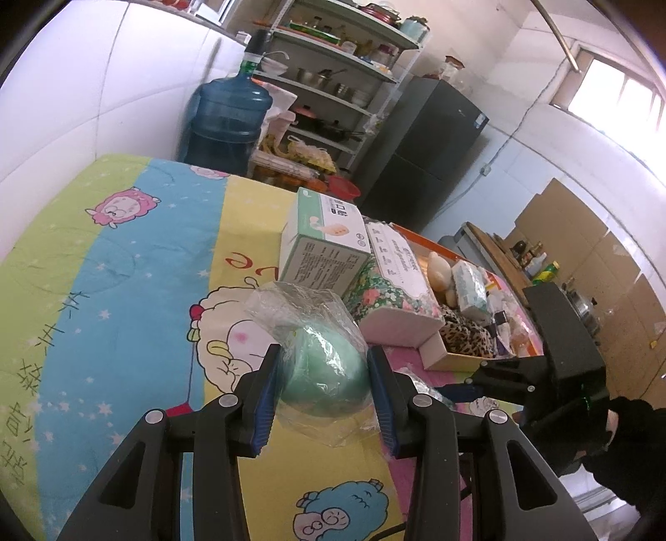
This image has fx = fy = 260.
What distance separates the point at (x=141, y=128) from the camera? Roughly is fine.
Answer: 364mm
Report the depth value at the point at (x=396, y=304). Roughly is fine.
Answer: 204mm
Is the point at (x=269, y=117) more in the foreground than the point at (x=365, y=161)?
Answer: Yes
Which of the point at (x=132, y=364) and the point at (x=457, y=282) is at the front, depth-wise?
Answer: The point at (x=132, y=364)
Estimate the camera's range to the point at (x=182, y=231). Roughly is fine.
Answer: 228mm
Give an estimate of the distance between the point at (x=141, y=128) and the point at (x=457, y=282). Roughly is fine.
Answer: 666mm
